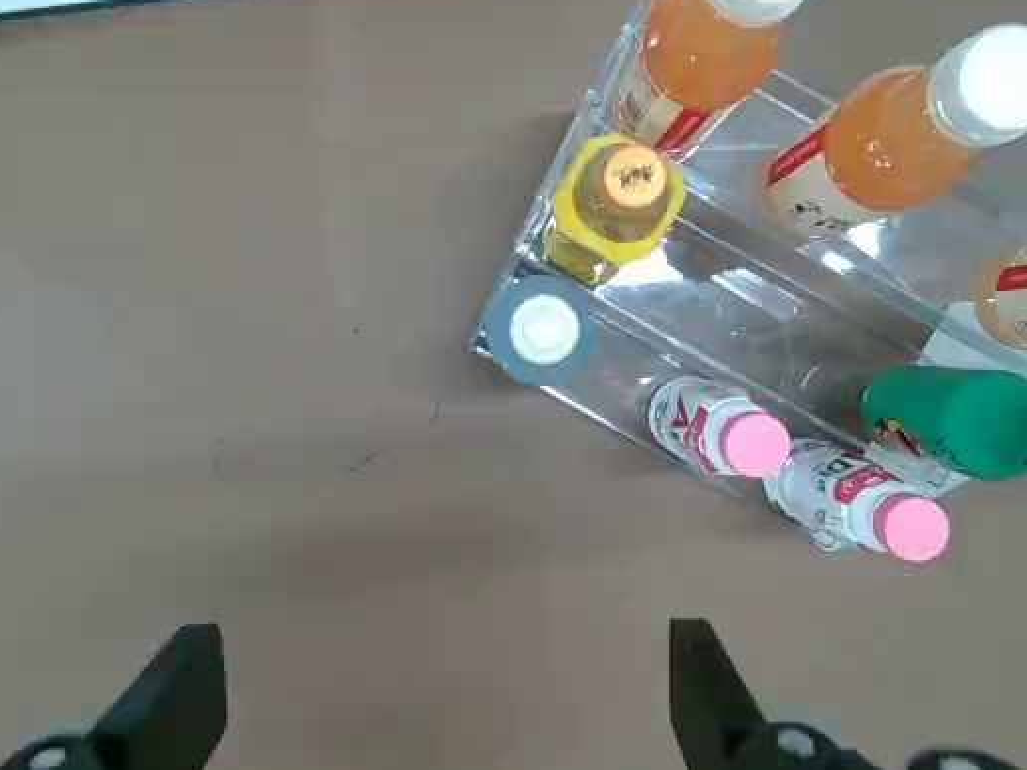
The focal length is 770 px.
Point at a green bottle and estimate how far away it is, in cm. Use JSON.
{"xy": [982, 422], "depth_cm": 42.6}
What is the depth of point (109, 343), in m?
0.663
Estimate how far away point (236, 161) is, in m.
0.658
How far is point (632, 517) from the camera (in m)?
0.654
